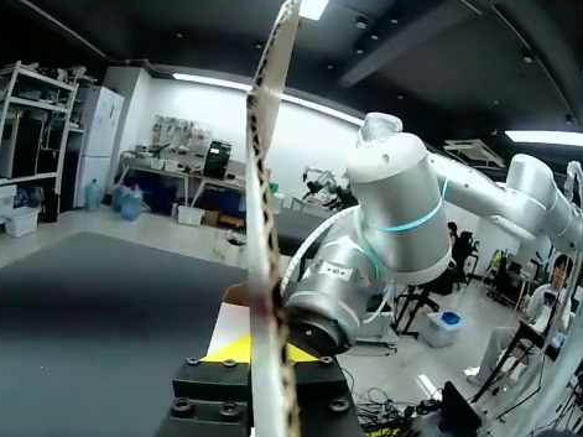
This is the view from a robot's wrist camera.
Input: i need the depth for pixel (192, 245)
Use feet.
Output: I'd say 10 ft.
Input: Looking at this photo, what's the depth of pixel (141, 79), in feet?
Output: The depth is 13 ft.
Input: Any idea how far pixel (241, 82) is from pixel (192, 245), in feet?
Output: They're about 10 ft apart.
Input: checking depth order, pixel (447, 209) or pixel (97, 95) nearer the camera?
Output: It's pixel (97, 95).
